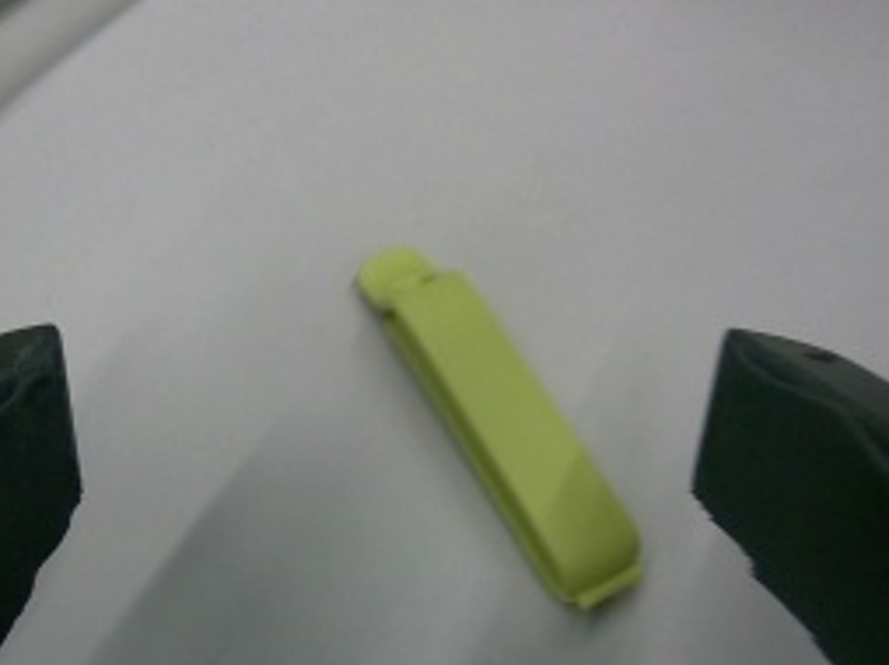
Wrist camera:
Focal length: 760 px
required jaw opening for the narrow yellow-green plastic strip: 1.4 cm
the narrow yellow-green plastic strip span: 6.6 cm
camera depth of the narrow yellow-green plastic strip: 10.9 cm
